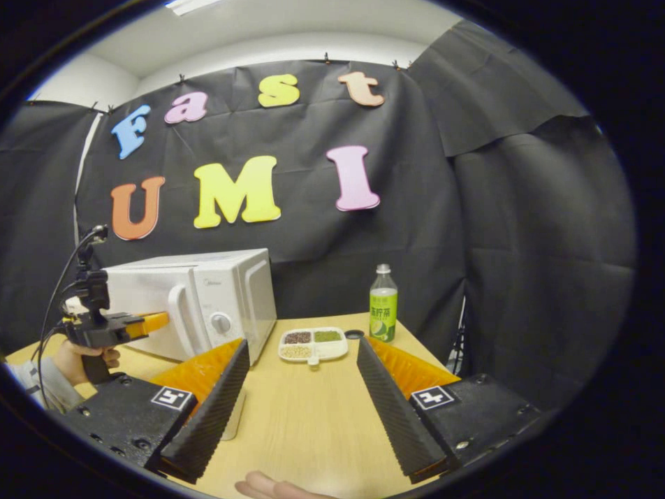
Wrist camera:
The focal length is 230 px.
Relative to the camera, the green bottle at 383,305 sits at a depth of 18.4 inches.
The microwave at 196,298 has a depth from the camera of 13.9 inches.
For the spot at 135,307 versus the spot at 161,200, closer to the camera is the spot at 135,307.
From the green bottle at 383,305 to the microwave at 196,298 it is 15.1 inches.
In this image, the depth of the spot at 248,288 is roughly 16.7 inches.
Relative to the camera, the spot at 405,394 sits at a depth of 3.1 inches.
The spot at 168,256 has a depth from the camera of 25.4 inches.
